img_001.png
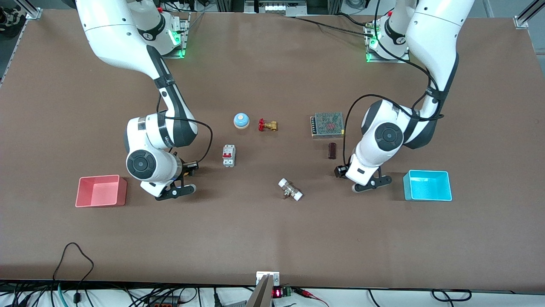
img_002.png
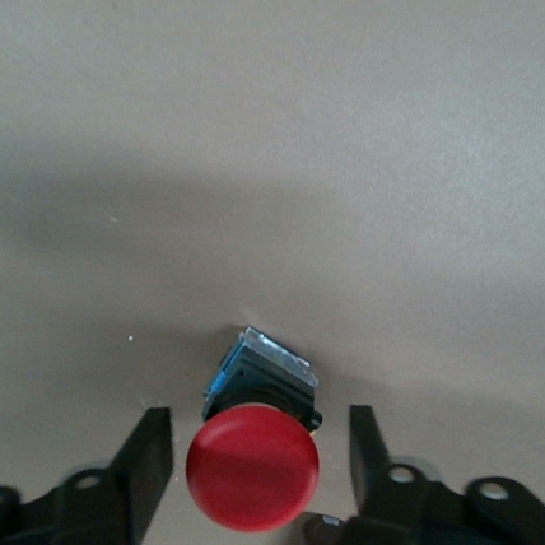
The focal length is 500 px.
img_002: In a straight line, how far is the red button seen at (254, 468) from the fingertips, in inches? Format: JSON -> {"value_in": 1.0}
